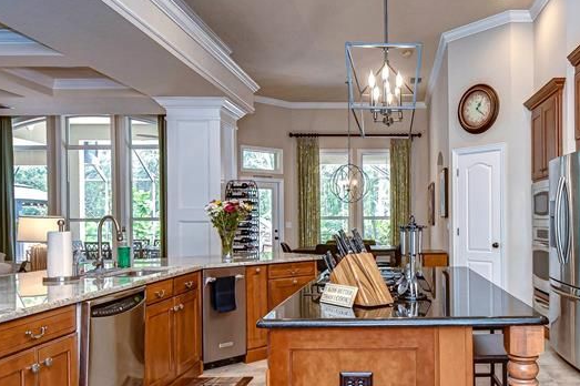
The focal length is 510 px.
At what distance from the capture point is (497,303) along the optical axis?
1.92 metres

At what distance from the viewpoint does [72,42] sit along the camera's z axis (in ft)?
14.7

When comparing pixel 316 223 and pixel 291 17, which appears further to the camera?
pixel 316 223

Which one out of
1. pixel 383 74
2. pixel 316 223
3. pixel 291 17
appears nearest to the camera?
pixel 383 74

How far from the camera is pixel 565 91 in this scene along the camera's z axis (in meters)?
4.05

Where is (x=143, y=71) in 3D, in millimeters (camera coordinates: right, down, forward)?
(-1311, -1150, 5241)

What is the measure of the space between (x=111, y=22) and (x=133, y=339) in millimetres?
2230

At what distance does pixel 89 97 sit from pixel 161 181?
2.07m

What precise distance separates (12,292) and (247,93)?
4.69 metres

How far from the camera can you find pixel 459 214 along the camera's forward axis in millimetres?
5630

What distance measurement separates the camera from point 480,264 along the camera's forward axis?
5338 millimetres

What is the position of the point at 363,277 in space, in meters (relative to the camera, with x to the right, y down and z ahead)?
(0.30, 0.34, 2.00)

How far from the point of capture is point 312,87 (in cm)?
878

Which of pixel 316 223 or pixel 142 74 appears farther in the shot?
pixel 316 223

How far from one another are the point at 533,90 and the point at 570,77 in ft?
3.03

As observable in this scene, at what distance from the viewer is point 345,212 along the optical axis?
32.5 feet

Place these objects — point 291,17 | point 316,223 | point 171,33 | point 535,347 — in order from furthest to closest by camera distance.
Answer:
point 316,223 → point 291,17 → point 171,33 → point 535,347

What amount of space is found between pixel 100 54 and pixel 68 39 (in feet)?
1.30

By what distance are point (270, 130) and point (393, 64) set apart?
10.4ft

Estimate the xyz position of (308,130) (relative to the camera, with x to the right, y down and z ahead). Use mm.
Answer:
(442, -1206, 9944)

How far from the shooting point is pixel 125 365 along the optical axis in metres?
3.22

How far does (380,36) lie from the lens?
19.9ft

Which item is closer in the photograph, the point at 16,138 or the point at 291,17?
the point at 291,17
